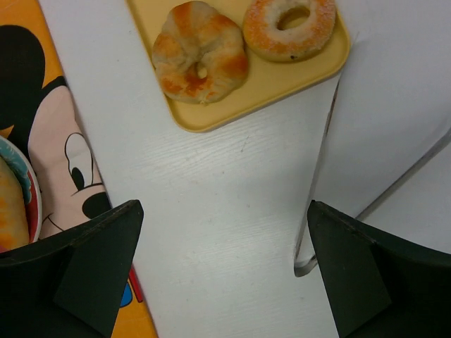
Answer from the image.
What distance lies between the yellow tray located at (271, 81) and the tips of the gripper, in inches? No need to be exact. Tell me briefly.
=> Around 9 inches to the yellow tray.
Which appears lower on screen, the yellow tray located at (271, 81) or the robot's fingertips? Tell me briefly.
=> In the photo, the robot's fingertips appear lower than the yellow tray located at (271, 81).
